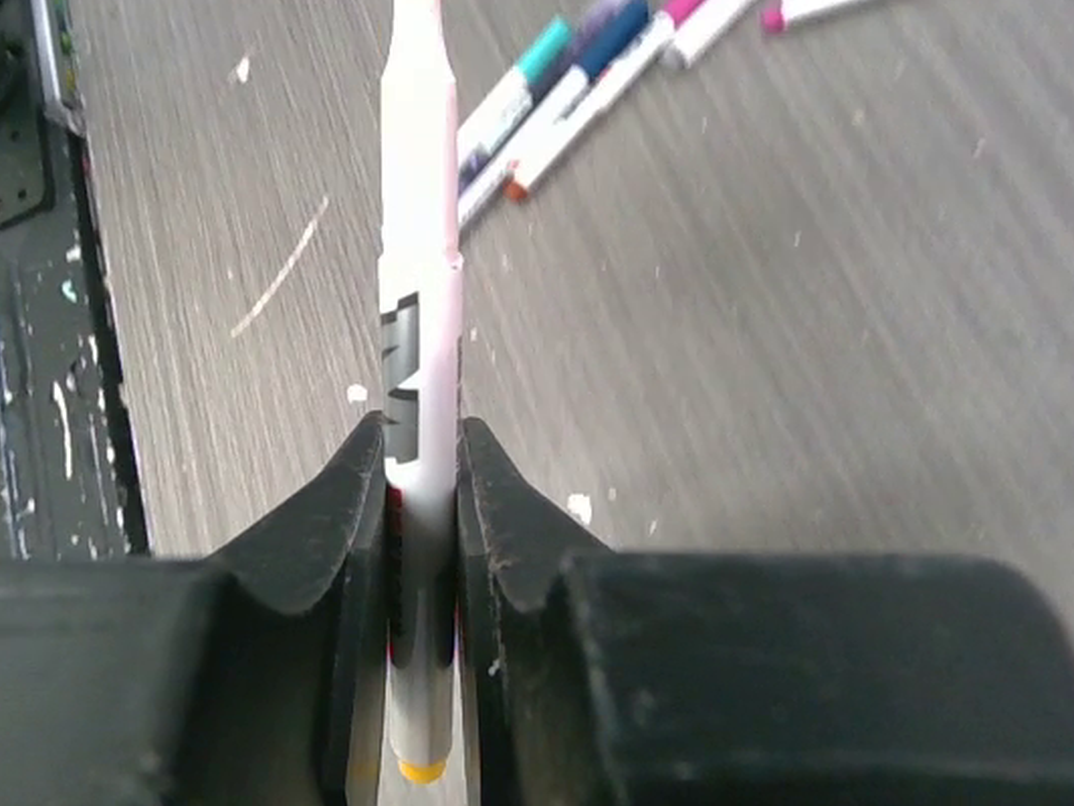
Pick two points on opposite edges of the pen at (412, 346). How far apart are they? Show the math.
True size ≈ 1.1 cm
Opposite edges: (380, 346), (459, 346)
Apparent size = 459 - 380 = 79 px
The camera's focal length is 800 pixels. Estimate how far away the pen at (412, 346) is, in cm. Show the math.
Distance = focal length · true size / apparent size = 800 · 1.1 / 79 = 11.1 cm
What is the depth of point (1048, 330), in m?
0.266
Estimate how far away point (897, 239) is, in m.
0.289
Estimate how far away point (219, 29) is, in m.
0.426
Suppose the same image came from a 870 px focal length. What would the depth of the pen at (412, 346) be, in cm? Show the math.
Distance = focal length · true size / apparent size = 870 · 1.1 / 79 = 12.1 cm
